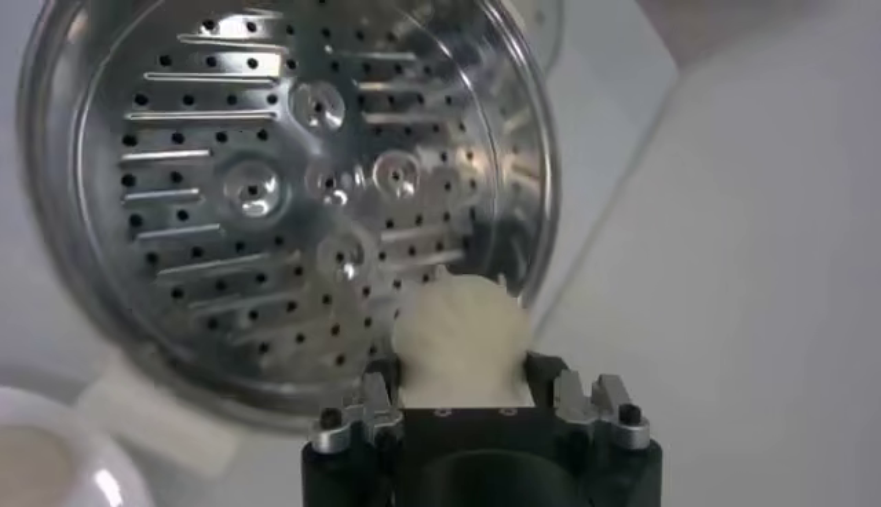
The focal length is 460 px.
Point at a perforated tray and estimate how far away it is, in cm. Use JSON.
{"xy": [296, 193], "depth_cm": 31.9}
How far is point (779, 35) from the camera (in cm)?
60.2
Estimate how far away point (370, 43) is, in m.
0.337
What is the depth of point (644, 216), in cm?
59.4
